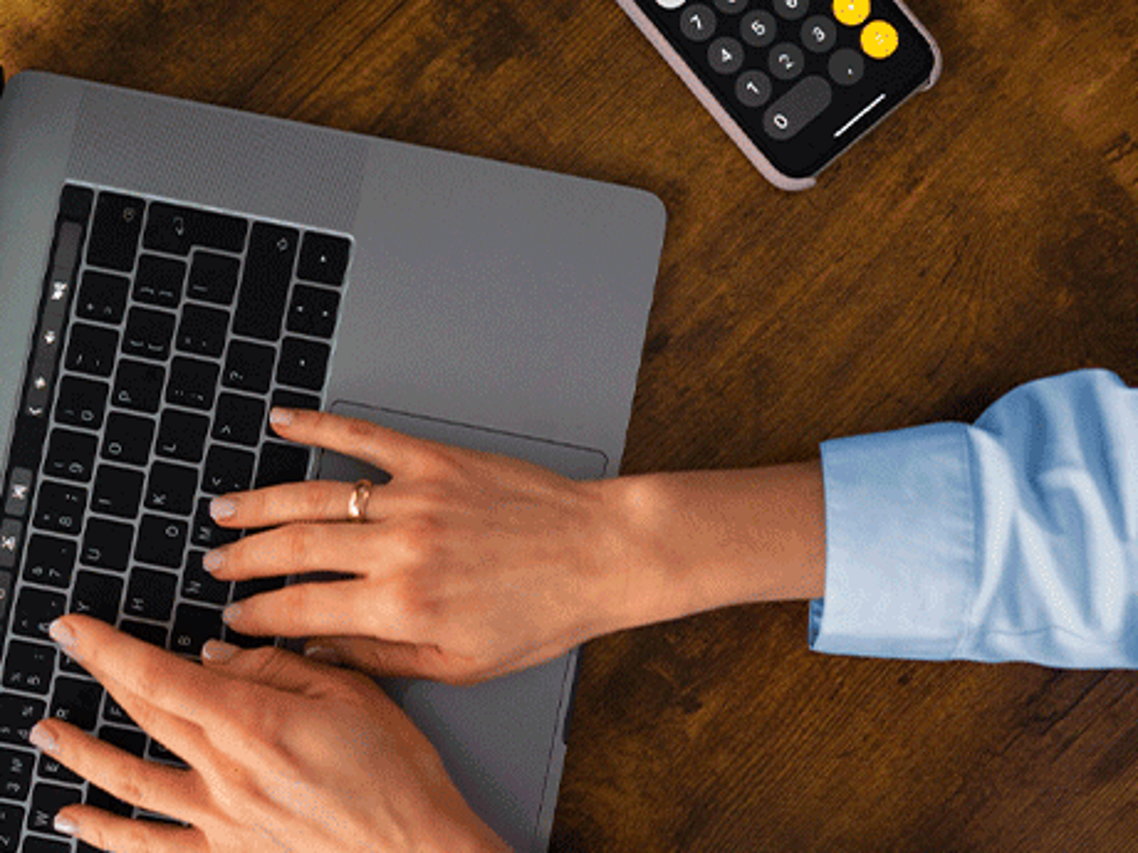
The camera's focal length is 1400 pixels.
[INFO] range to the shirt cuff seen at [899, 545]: 50 centimeters
